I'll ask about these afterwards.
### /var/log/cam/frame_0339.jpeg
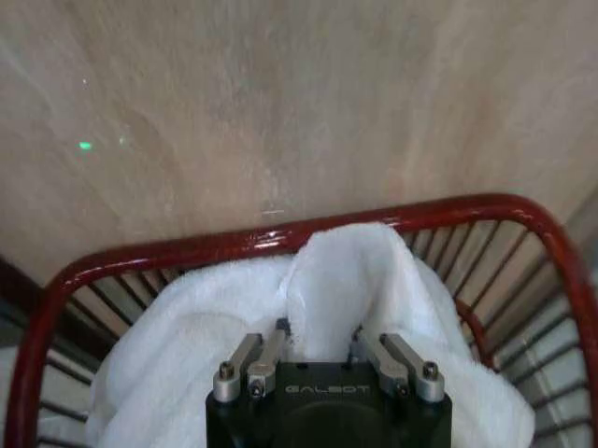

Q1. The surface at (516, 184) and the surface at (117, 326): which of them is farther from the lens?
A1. the surface at (117, 326)

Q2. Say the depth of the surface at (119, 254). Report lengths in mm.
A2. about 258 millimetres

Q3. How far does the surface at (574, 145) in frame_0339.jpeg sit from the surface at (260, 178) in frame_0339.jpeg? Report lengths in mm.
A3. about 250 millimetres

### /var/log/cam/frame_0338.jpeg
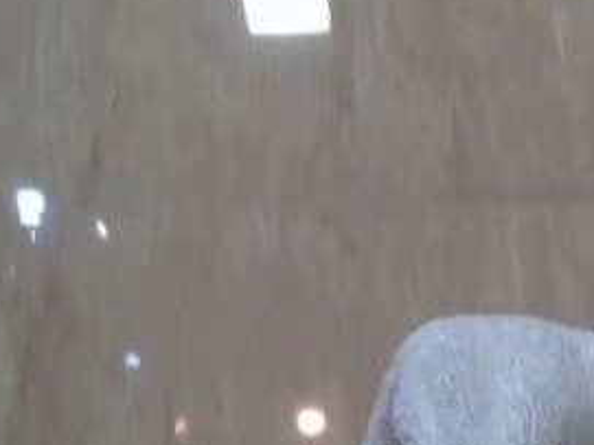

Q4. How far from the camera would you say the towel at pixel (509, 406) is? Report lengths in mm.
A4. about 192 millimetres

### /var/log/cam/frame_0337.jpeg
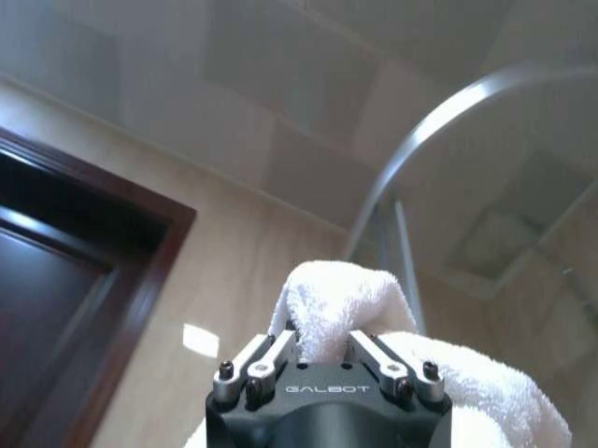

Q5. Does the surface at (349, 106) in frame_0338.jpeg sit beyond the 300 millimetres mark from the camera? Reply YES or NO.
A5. YES

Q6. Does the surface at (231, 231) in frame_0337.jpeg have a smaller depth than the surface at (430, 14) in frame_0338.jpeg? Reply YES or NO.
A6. NO

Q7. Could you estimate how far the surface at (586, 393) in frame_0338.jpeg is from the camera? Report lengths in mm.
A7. about 197 millimetres

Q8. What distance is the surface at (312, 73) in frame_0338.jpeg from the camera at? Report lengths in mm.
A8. about 430 millimetres

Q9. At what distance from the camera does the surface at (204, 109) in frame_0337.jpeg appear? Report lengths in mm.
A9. about 1212 millimetres

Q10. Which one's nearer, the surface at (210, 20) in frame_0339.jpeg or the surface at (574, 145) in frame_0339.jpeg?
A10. the surface at (210, 20) in frame_0339.jpeg

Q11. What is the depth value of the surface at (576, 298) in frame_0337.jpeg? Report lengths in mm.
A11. about 1124 millimetres

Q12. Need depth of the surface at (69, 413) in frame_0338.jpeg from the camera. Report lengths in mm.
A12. about 358 millimetres

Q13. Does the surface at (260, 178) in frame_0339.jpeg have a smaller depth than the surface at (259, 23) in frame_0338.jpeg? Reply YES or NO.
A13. YES

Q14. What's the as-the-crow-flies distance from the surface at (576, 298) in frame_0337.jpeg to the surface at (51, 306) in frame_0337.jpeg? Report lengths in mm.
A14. about 1782 millimetres

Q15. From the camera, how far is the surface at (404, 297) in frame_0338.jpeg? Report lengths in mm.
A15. about 363 millimetres

